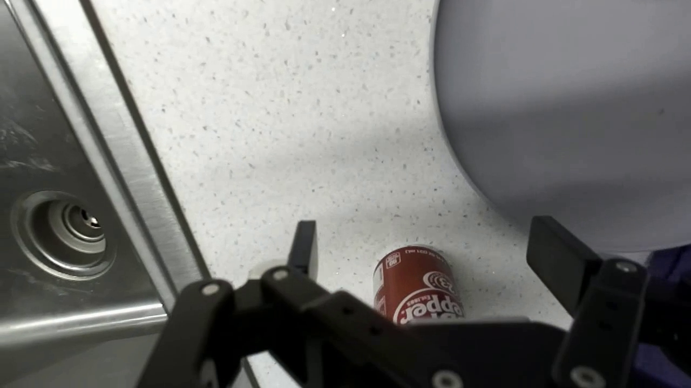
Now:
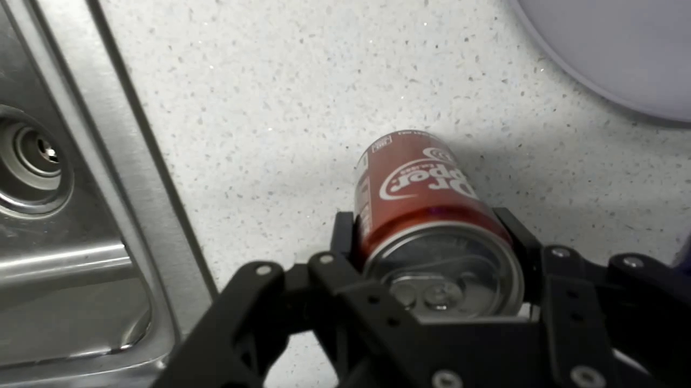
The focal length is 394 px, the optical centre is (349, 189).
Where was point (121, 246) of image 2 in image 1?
[157, 305]
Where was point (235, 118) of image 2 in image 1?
[262, 240]
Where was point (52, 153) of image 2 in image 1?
[93, 220]
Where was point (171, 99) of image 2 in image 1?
[214, 227]
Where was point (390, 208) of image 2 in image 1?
hidden
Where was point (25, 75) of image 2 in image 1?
[79, 169]
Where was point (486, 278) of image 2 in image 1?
out of view
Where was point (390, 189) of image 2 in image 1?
hidden
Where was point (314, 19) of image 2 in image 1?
[322, 177]
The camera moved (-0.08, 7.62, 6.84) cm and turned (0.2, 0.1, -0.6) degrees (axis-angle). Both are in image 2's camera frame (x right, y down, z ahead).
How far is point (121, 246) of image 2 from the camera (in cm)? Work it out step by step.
Match in image 1: (157, 305)
Lens distortion: small
Corrected for the turn = (157, 305) rotated by (-0.2, -0.1, 0.6) degrees = (155, 305)
Disparity in y = 305 - 246 = 59 px
Pixels from centre = 305 - 189 = 116 px
Depth = (focal length * move down - pixels from centre * move ahead) / disparity = (394 * 7.62 - 116 * 6.84) / 59 = (3002.28 - 793.44) / 59 = 2208.84 / 59 = 37.4 cm
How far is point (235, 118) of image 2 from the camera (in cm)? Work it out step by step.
Match in image 1: (262, 240)
Lens distortion: small
Corrected for the turn = (262, 240) rotated by (-0.2, -0.1, 0.6) degrees = (261, 241)
Disparity in y = 241 - 118 = 123 px
Pixels from centre = 241 - 189 = 52 px
Depth = (focal length * move down - pixels from centre * move ahead) / disparity = (394 * 7.62 - 52 * 6.84) / 123 = (3002.28 - 355.68) / 123 = 2646.6 / 123 = 21.5 cm
